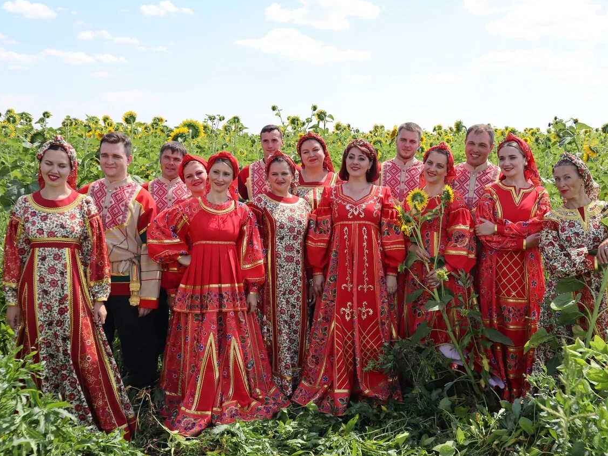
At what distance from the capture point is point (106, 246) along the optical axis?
3.85 m

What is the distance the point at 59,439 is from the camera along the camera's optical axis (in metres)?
2.91

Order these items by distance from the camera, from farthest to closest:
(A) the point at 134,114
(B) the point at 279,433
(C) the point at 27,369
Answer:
(A) the point at 134,114 > (B) the point at 279,433 > (C) the point at 27,369

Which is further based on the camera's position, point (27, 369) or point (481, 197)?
point (481, 197)

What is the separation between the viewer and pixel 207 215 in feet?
13.7

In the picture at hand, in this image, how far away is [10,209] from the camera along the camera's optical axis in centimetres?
502

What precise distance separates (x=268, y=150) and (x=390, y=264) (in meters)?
1.75

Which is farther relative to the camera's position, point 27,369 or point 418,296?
point 418,296

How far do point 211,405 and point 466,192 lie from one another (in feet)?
8.57

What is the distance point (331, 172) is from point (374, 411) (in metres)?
2.00

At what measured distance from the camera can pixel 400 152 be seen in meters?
5.10

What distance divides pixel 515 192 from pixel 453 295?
2.93 feet

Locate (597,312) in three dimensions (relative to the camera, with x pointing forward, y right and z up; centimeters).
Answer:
(354, 180, -52)

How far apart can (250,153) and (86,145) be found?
9.72 ft

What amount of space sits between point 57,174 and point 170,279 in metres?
1.12

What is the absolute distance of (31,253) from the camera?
3.69 m

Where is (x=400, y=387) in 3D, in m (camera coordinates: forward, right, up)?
(4.43, 0.73, -1.22)

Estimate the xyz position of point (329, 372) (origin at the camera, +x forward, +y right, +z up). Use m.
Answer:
(4.46, 0.20, -1.12)

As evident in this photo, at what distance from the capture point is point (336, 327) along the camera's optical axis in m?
4.42

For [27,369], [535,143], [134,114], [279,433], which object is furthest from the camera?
[535,143]

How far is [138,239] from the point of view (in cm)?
429

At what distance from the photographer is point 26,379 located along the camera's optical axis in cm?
305

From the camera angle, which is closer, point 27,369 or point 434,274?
point 27,369
